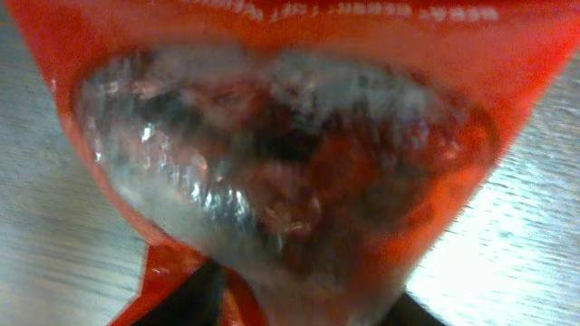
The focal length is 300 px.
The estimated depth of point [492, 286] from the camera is 10.3 cm.
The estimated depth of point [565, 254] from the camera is 9.3 cm.
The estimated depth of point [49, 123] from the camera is 9.8 cm.
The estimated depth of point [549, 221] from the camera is 8.8 cm.
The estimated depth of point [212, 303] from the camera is 8.0 cm.
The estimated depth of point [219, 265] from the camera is 8.8 cm.
